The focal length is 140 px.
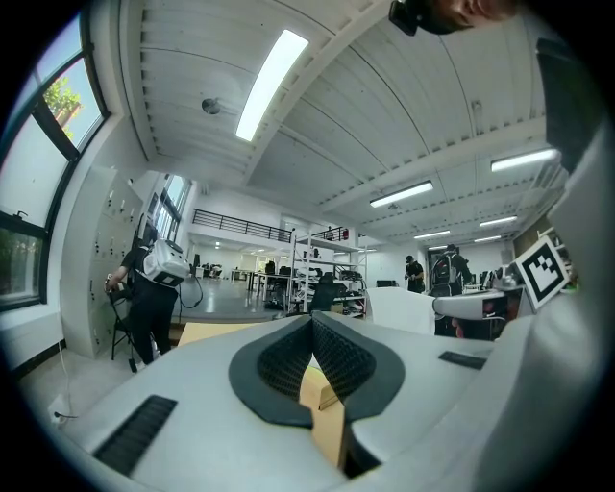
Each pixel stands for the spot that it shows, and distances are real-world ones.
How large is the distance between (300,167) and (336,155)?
648mm

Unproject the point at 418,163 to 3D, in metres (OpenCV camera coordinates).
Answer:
(1.626, -1.204, 1.698)

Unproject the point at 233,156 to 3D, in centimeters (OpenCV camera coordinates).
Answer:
(-120.6, -140.2, 193.9)

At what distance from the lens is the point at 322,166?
2190 mm

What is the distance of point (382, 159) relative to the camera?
184.9cm

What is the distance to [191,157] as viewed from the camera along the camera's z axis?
1828mm

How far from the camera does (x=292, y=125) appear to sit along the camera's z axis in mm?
1459

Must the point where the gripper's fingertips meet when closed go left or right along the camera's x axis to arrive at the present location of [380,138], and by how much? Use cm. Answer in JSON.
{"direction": "right", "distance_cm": 90.4}

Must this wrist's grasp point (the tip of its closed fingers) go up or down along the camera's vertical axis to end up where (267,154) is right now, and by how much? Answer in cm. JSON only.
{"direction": "up", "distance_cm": 142.6}

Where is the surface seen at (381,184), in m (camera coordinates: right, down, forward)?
(1.232, -1.028, 2.210)

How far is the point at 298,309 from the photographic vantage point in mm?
2177

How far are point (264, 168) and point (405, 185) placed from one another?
2574 mm

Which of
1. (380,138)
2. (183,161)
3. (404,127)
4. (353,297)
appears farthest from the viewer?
(353,297)

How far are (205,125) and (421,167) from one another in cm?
304.7

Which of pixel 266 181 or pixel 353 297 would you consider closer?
pixel 266 181

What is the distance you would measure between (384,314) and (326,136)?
6.721ft

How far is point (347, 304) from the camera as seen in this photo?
324.5 cm

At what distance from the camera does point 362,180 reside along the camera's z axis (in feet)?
7.667

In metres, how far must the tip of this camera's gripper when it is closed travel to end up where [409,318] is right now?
0.188

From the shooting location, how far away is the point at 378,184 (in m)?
2.263

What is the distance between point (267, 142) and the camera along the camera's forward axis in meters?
1.523

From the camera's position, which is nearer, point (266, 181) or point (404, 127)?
point (404, 127)

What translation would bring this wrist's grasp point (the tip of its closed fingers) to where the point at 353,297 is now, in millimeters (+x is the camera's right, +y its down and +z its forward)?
(996, 1161, 3029)

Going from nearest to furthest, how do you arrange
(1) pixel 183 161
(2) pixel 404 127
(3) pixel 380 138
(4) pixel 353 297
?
(2) pixel 404 127
(3) pixel 380 138
(1) pixel 183 161
(4) pixel 353 297

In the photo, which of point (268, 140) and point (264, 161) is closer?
point (268, 140)

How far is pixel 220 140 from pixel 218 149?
205mm

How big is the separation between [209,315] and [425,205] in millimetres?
5010
